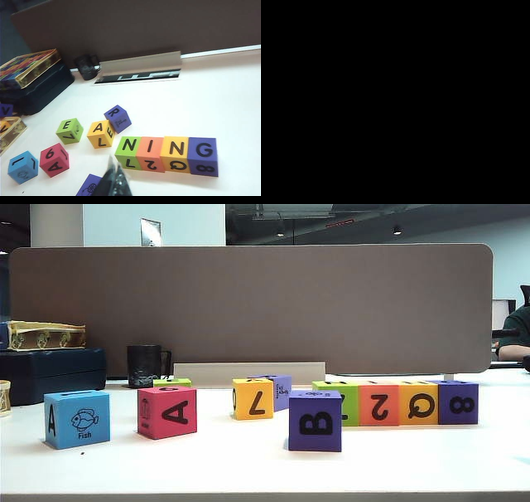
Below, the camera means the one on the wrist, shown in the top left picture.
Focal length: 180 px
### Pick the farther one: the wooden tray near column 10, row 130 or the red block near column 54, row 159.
the wooden tray

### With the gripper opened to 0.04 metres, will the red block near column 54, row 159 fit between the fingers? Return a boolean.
false

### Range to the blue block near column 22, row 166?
0.476 metres

